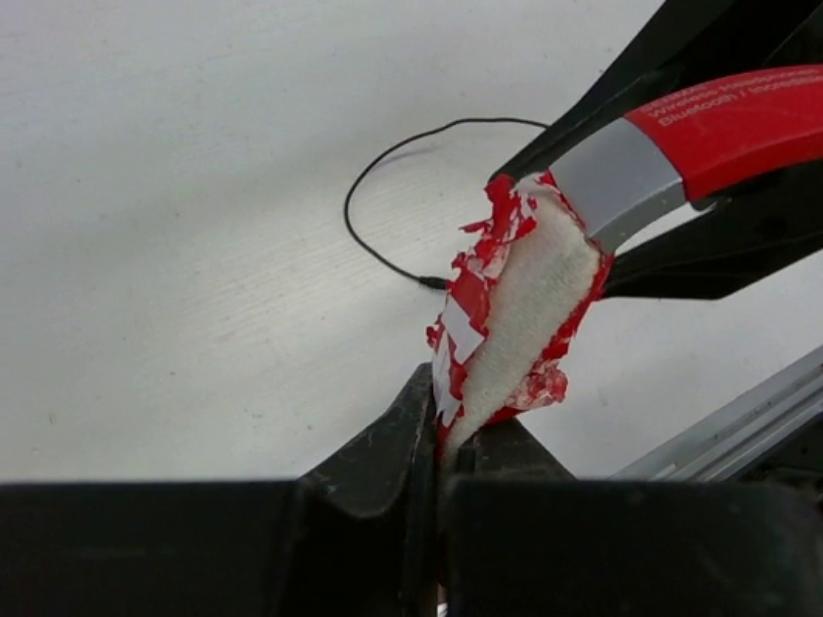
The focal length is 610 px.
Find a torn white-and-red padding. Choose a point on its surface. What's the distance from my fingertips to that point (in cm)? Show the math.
Where the fingertips would meet: pixel (461, 382), depth ≈ 14.9 cm
Torn white-and-red padding: pixel (528, 283), depth ≈ 8.7 cm
Ahead = object depth - fingertip depth = 8.7 - 14.9 = -6.2 cm
Right of the fingertips ≈ 1.2 cm
Down from the fingertips ≈ -2.1 cm
Straight-line distance = √(ahead² + right² + down²) = √((-6.2)² + 1.2² + (-2.1)²) = 6.7 cm
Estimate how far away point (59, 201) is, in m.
0.36
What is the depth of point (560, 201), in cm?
8.7
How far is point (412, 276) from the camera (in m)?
0.43
